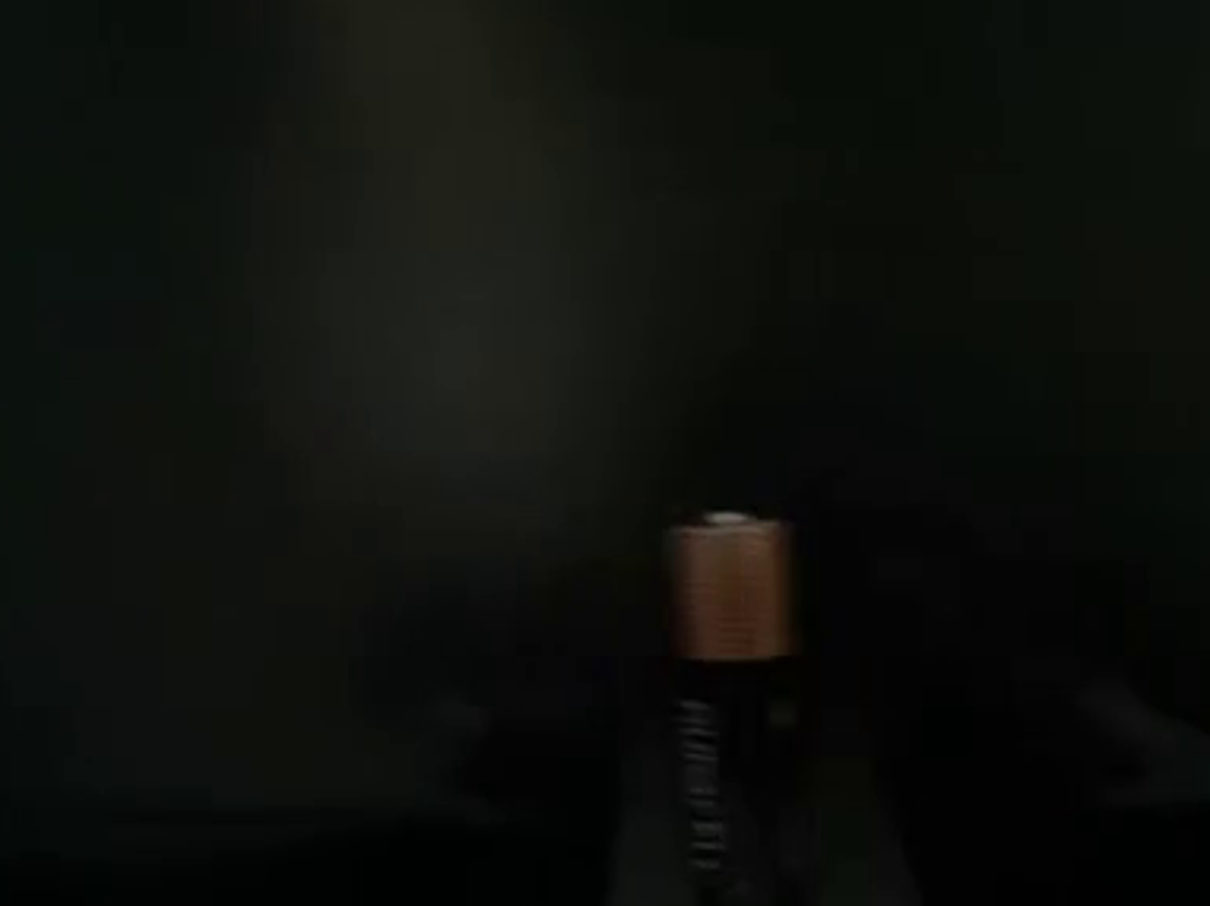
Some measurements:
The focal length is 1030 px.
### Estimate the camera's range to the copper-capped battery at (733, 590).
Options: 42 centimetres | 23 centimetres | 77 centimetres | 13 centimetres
13 centimetres

